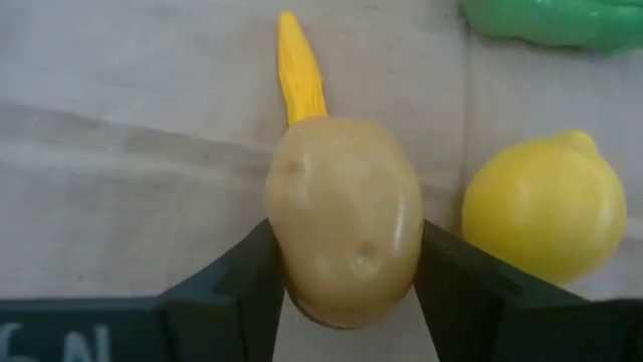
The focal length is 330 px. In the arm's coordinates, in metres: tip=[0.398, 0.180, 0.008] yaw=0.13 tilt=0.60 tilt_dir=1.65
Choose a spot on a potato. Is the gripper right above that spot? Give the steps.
Potato: at (344, 215)
Where the gripper would land: (350, 235)
Error right in the picture ≈ -0.005 m
Error up in the picture ≈ 0.003 m
Picture right, in the arm's axes = (cos(yaw), sin(yaw)) = (cos(0.13), sin(0.13)) = (0.992, 0.130)
Picture up, in the arm's axes = (-sin(yaw), cos(yaw)) = (-0.130, 0.992)
Move = error right · picture right + error up · picture up = -0.005 · (0.992, 0.130) + 0.003 · (-0.130, 0.992) = (-0.005, 0.002) m
Goal = tip + move = (0.398, 0.180) + (-0.005, 0.002) = (0.393, 0.182) m
Distance to move = √((-0.005)² + 0.002²) = 0.005 m
Lined up (within 0.02 m)? 0.005 < 0.02, so yes
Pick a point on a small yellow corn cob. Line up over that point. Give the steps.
Small yellow corn cob: at (302, 72)
Where the gripper would land: (350, 235)
Error right in the picture ≈ -0.016 m
Error up in the picture ≈ 0.063 m
Picture right, in the arm's axes = (cos(yaw), sin(yaw)) = (cos(0.13), sin(0.13)) = (0.992, 0.130)
Picture up, in the arm's axes = (-sin(yaw), cos(yaw)) = (-0.130, 0.992)
Move = error right · picture right + error up · picture up = -0.016 · (0.992, 0.130) + 0.063 · (-0.130, 0.992) = (-0.024, 0.060) m
Goal = tip + move = (0.398, 0.180) + (-0.024, 0.060) = (0.374, 0.240) m
Distance to move = √((-0.024)² + 0.060²) = 0.065 m
Lined up before the move (within 0.02 m)? 0.065 ≥ 0.02, so no
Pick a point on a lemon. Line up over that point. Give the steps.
Lemon: at (543, 205)
Where the gripper would land: (350, 235)
Error right in the picture ≈ 0.054 m
Error up in the picture ≈ 0.007 m
Picture right, in the arm's axes = (cos(yaw), sin(yaw)) = (cos(0.13), sin(0.13)) = (0.992, 0.130)
Picture up, in the arm's axes = (-sin(yaw), cos(yaw)) = (-0.130, 0.992)
Move = error right · picture right + error up · picture up = 0.054 · (0.992, 0.130) + 0.007 · (-0.130, 0.992) = (0.053, 0.014) m
Goal = tip + move = (0.398, 0.180) + (0.053, 0.014) = (0.451, 0.194) m
Distance to move = √(0.053² + 0.014²) = 0.055 m
Lined up before the move (within 0.02 m)? 0.055 ≥ 0.02, so no
